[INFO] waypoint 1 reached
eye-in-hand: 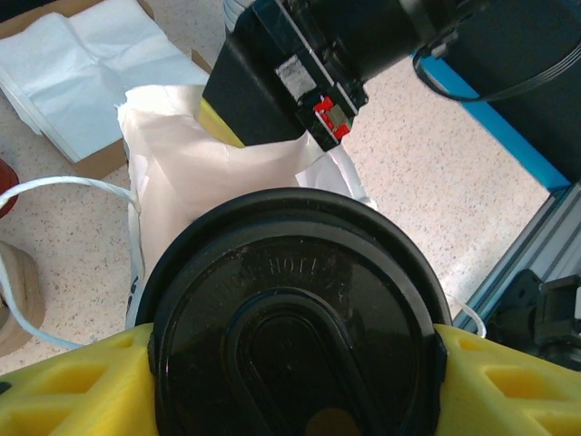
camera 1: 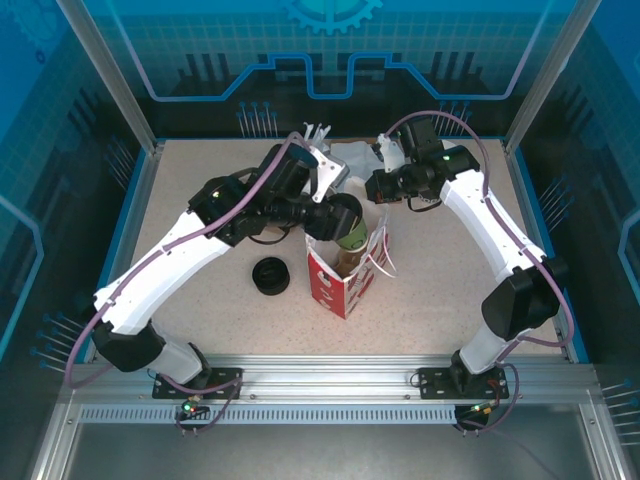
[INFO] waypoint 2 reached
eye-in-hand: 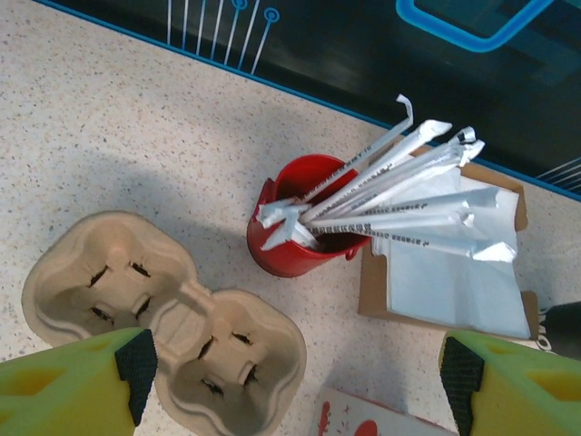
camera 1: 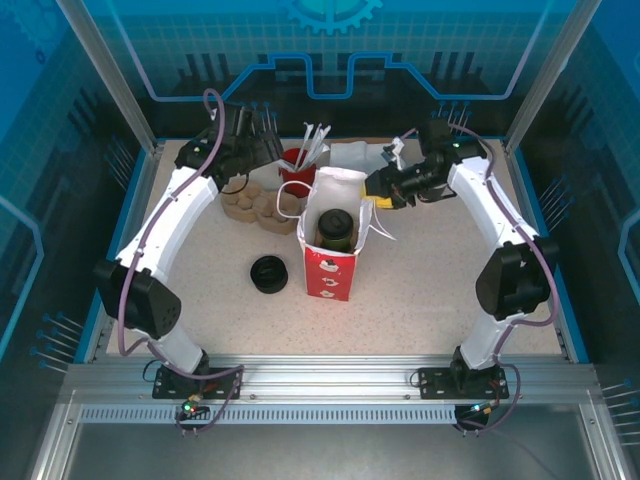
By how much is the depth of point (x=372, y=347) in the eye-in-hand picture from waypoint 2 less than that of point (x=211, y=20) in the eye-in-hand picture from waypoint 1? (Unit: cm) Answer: 16.3
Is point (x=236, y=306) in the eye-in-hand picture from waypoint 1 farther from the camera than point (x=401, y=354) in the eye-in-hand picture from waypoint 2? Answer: No.
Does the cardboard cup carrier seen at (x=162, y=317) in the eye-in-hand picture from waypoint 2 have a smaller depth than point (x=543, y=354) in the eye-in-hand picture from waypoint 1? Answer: Yes.
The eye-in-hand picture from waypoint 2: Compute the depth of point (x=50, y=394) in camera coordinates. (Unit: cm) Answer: 6.1
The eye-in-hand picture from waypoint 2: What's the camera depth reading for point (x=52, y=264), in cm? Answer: 25.0
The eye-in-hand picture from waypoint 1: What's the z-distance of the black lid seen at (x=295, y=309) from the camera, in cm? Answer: 8.6
